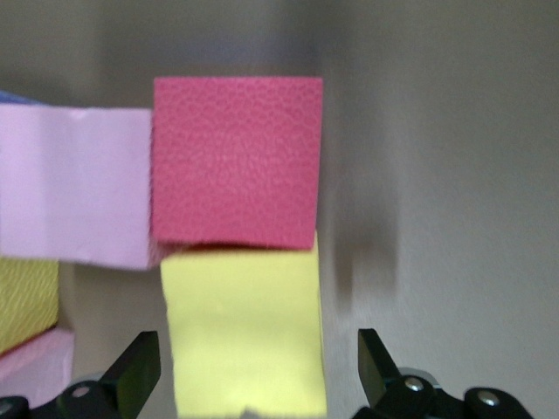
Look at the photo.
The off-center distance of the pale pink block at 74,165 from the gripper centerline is 6 centimetres to the left.
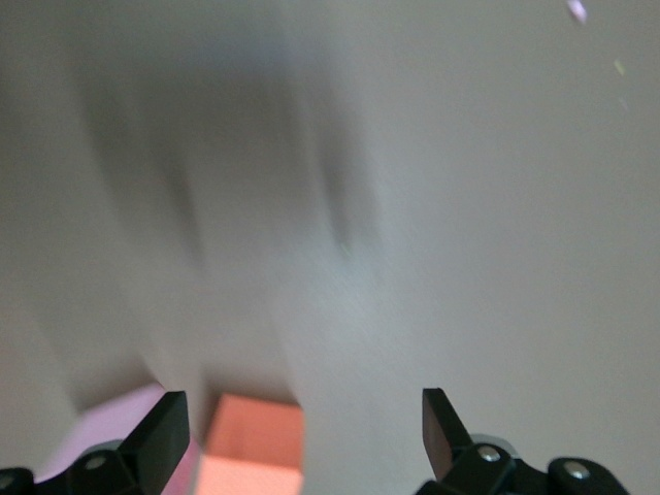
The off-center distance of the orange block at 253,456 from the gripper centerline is 4 centimetres to the left.
